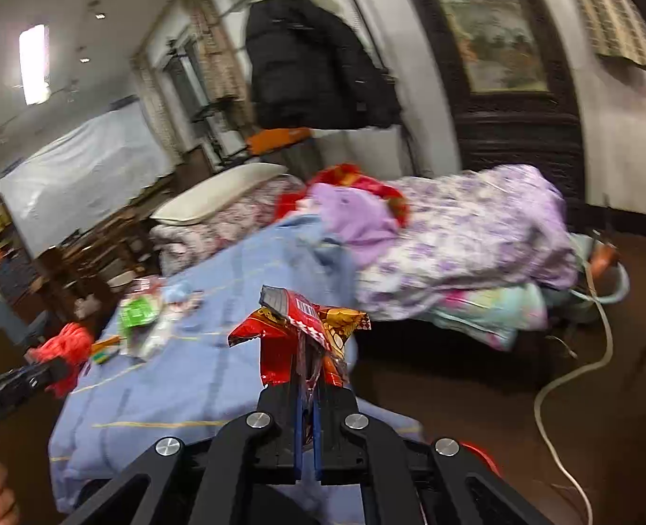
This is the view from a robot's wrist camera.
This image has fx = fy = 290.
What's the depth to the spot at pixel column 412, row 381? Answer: around 77 cm
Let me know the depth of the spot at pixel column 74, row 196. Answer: around 224 cm
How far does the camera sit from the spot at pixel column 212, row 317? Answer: around 41 cm
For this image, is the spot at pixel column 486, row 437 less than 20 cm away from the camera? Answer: no
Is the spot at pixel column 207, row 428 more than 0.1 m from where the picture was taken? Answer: yes
